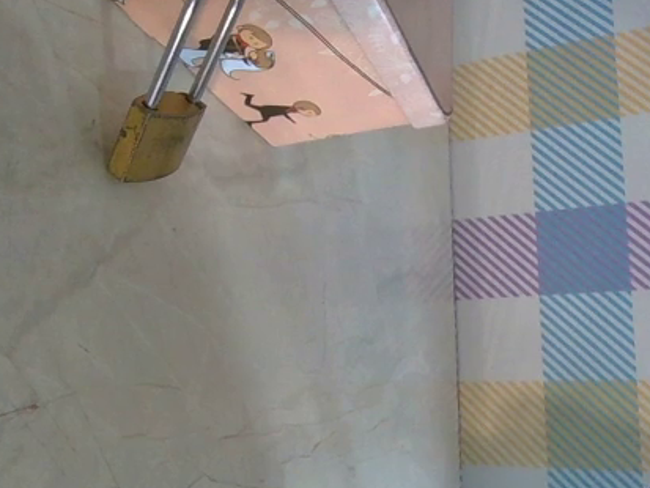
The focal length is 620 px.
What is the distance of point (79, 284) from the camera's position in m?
0.188

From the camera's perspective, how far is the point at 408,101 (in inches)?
9.85

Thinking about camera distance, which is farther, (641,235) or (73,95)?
(641,235)

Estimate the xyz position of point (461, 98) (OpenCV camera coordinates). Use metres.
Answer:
(0.154, -0.162, 0.702)

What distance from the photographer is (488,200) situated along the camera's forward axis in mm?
672

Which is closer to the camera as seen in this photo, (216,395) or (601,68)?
(216,395)

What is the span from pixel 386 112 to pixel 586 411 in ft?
1.533

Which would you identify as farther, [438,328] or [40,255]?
[438,328]

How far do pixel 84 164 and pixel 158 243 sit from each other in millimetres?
39

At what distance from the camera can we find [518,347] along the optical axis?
63.5 centimetres

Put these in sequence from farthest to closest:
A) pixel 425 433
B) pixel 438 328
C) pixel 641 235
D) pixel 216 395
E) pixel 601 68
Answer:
pixel 601 68 > pixel 641 235 > pixel 438 328 > pixel 425 433 > pixel 216 395

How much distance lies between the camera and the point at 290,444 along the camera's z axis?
0.954ft

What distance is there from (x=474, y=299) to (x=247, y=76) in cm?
47.5

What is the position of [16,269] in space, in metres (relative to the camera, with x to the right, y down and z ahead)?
(-0.083, 0.007, 0.169)

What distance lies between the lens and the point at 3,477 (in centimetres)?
15.7

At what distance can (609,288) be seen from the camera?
0.606m

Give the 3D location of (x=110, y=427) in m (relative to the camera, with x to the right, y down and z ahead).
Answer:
(-0.067, 0.058, 0.192)

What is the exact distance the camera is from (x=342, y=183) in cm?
37.7

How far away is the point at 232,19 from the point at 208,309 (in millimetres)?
107

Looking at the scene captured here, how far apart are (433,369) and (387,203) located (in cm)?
16.0

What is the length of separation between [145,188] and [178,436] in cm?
8.9

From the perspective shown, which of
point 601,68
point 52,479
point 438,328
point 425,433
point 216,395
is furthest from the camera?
point 601,68

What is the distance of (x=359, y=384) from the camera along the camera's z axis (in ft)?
1.231
